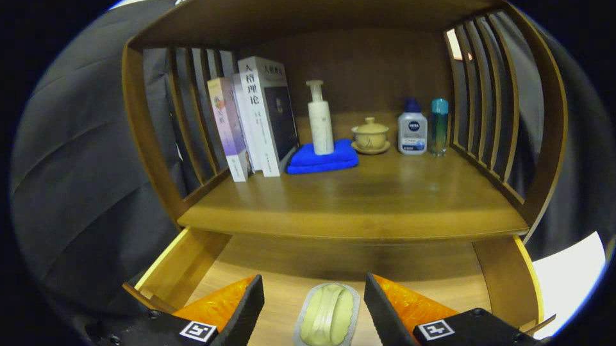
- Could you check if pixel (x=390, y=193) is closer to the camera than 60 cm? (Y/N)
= Y
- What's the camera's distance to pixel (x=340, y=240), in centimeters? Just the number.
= 21.6
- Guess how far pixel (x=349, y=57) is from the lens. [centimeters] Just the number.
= 41.9
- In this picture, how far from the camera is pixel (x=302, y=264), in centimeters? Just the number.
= 31.2
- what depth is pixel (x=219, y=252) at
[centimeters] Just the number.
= 35.7
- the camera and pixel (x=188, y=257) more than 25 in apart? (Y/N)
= N
